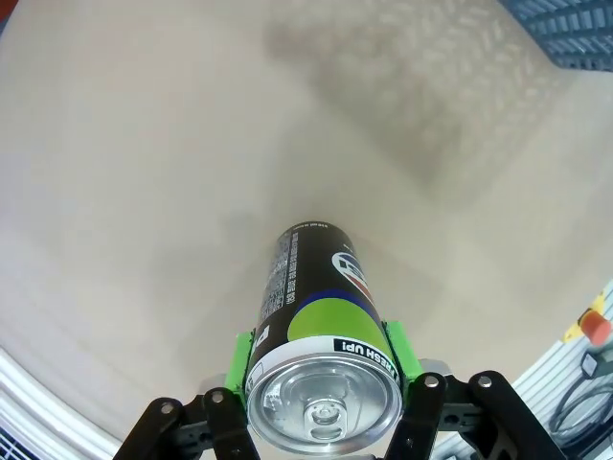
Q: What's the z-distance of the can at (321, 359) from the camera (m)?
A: I'd estimate 0.101 m.
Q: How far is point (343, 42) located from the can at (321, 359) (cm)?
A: 18.7 cm
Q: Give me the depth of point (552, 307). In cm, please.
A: Point (552, 307) sits about 26.2 cm away.
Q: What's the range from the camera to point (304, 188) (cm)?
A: 22.7 cm, roughly.
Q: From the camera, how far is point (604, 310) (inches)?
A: 16.6 in from the camera.
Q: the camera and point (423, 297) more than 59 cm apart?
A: no
